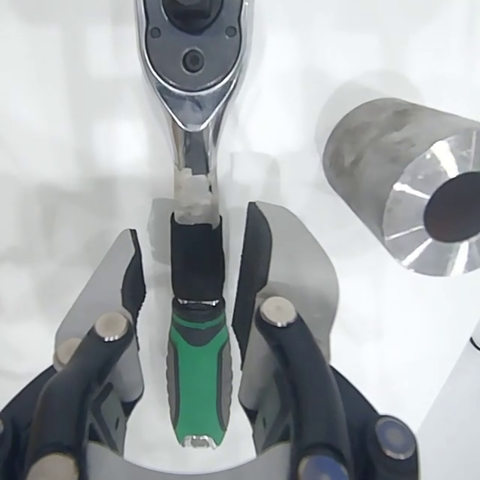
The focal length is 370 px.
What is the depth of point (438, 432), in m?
1.017
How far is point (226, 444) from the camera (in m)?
0.222
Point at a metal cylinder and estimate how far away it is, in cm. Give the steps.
Location: (448, 190)
Opposite edges: (404, 266), (451, 114)
Size in pixels = sqrt((451 - 404)^2 + (266 - 114)^2) = 159 px
Real size ≈ 4.1 cm
Depth = focal length * real size / size in pixels = 370 * 4.1 / 159 = 9.5 cm
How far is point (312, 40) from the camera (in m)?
0.116
